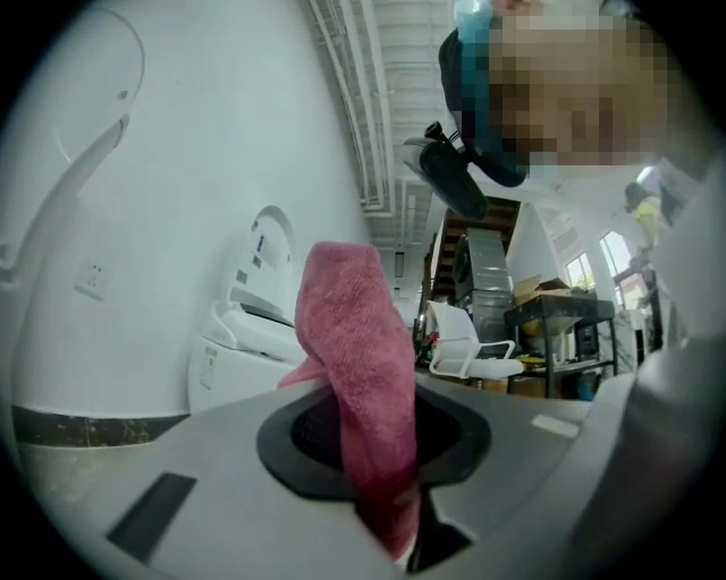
(1) Where in the image do you see the cloth, and how far from the camera (in centimeters)?
Solution: column 357, row 363, 7.8 cm
(2) What's the distance between the surface at column 234, row 366 and the surface at column 271, row 214? Answer in centimeters.
Solution: 68.9 cm.
